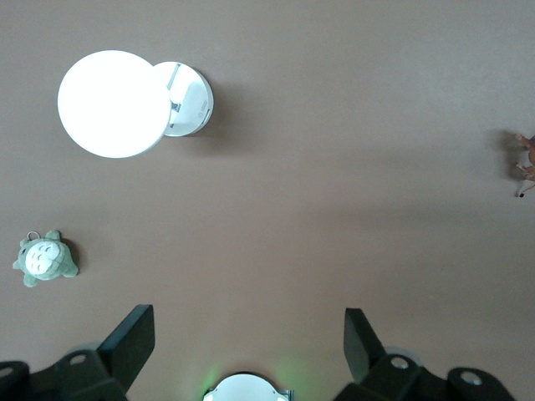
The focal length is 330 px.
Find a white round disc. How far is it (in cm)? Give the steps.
Location: (114, 104)
Edge pixels: (58, 104), (170, 104)
Span in pixels = 170 − 58 = 112 px
True span ≈ 11.7 cm
Depth = focal length × true span ÷ span in pixels = 330 × 11.7 ÷ 112 = 34.5 cm
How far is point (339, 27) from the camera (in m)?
0.516
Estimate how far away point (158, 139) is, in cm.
35.8
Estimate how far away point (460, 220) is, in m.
0.589
